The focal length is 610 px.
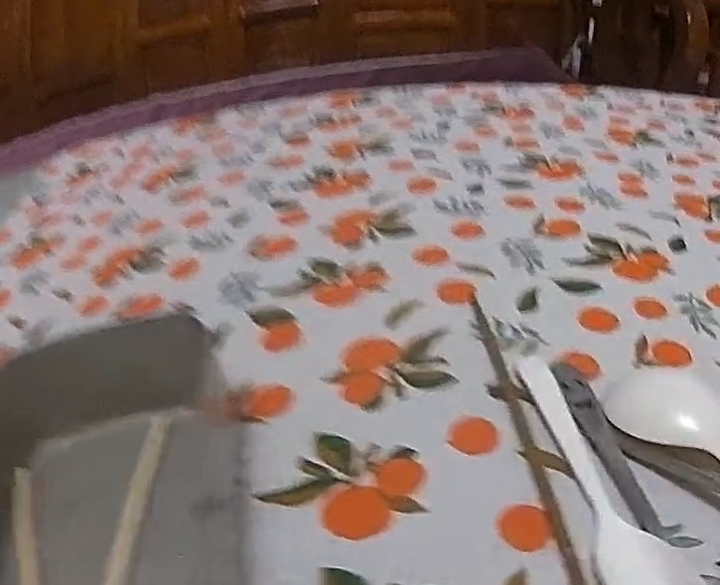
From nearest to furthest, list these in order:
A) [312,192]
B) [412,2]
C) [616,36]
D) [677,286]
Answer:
[677,286] → [312,192] → [616,36] → [412,2]

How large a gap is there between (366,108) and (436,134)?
10.8 cm

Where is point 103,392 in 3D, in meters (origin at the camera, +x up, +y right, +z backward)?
(-0.038, -0.121, -0.267)

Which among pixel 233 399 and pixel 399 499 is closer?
pixel 399 499

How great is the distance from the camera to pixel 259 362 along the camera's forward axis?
0.301 meters

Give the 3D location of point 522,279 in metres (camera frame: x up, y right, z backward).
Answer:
(0.008, 0.090, -0.337)

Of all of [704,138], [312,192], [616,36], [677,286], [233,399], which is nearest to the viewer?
[233,399]

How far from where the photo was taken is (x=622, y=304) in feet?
1.027

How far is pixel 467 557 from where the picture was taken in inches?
7.90

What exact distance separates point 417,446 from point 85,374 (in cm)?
15.5

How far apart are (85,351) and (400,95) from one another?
0.470 metres

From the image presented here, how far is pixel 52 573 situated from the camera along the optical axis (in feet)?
0.700

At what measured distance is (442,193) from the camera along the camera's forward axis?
0.431m

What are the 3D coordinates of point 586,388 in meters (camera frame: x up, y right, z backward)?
(-0.042, 0.100, -0.256)

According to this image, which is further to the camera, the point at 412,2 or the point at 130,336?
the point at 412,2

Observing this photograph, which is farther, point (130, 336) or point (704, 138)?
point (704, 138)

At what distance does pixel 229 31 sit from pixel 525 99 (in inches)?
31.97

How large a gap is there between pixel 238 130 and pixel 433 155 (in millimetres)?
213

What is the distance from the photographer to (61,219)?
49.4 cm

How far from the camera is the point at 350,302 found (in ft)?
1.094

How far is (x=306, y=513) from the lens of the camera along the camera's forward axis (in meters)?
0.225

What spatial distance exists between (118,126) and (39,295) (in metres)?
0.794

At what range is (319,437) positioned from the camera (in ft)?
0.842
